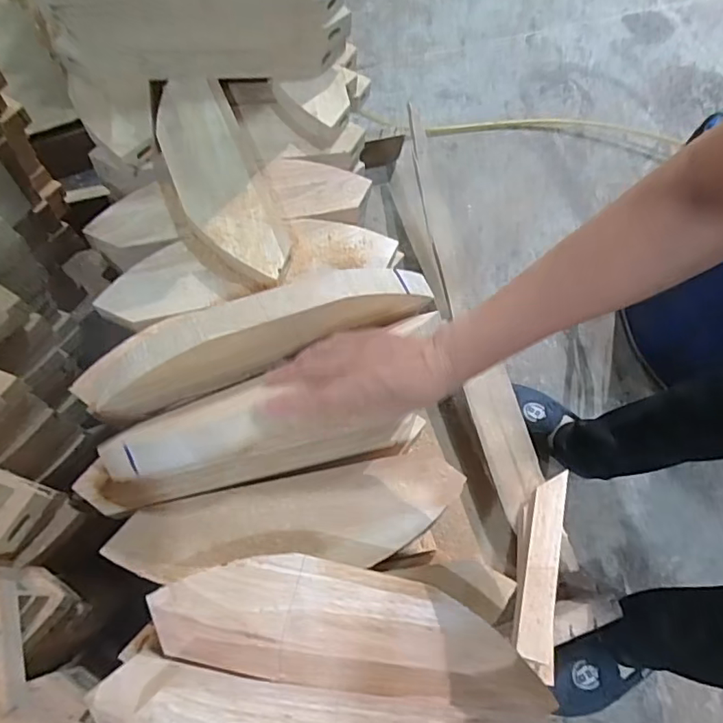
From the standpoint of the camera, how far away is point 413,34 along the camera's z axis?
1.32 m

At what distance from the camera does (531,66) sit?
131.2cm

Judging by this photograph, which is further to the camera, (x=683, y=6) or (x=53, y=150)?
(x=683, y=6)

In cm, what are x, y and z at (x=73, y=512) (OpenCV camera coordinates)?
(-31.8, 16.6, 57.9)

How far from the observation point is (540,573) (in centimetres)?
72.2

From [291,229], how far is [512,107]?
898 millimetres

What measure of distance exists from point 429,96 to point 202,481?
1.08 m

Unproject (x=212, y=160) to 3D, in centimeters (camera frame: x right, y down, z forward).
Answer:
(-17.1, -23.1, 60.3)

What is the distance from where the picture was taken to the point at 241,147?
2.051 ft

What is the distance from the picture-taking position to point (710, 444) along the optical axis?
659mm

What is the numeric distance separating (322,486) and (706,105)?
1.42m

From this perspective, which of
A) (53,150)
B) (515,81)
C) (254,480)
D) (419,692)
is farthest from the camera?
(515,81)

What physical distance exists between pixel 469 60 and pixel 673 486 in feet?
3.49

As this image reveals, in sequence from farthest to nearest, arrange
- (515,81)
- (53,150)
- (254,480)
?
(515,81), (53,150), (254,480)

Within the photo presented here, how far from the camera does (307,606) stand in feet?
1.41

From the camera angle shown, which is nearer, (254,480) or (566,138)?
(254,480)

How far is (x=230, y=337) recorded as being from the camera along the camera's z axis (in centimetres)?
45.7

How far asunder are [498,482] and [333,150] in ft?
1.85

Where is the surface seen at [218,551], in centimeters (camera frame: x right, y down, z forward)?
(-12.7, 16.9, 46.8)

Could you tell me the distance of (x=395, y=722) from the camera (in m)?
0.38

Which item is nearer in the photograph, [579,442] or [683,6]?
[579,442]

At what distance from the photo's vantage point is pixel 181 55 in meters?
0.62

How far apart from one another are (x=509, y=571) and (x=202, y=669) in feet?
1.85
